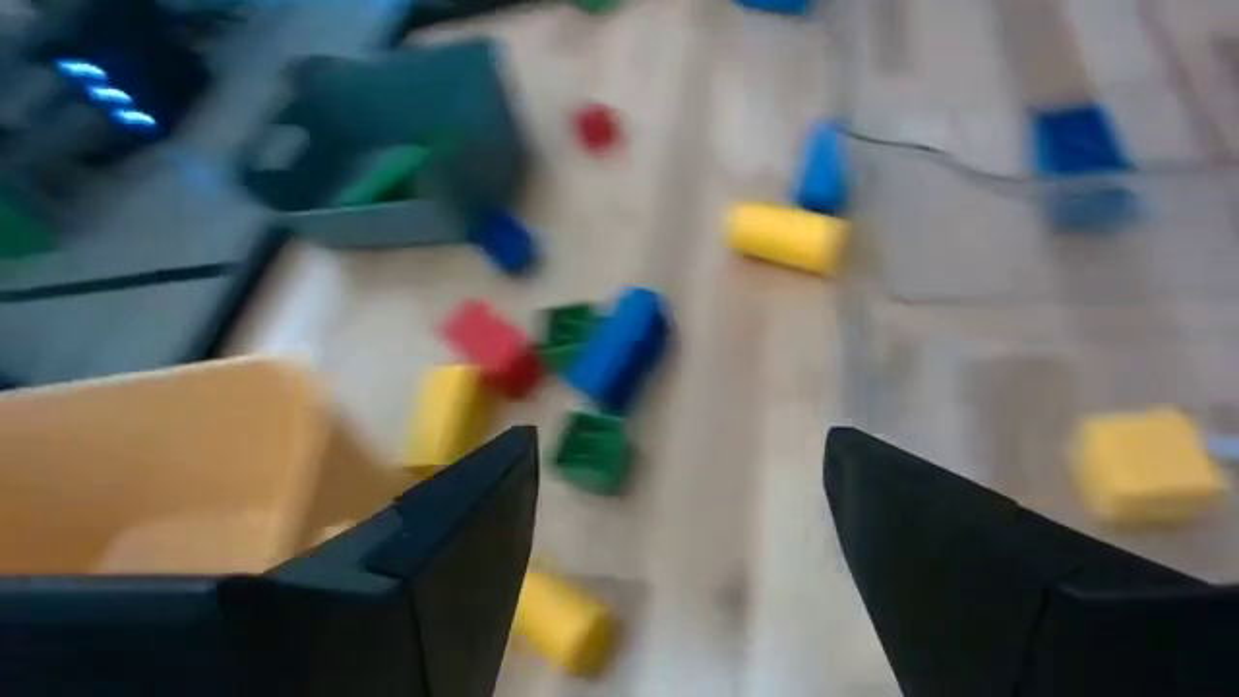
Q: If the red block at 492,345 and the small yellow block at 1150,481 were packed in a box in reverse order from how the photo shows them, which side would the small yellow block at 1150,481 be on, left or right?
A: left
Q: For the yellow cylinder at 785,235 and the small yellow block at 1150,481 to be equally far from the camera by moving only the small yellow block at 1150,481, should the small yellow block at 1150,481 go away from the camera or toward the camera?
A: away from the camera
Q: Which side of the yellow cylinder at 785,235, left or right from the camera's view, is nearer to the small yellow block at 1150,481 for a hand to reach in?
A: right
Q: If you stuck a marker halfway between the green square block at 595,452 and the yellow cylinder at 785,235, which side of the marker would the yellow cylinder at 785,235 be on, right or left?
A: right
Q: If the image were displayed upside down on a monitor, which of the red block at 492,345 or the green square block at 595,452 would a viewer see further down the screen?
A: the red block
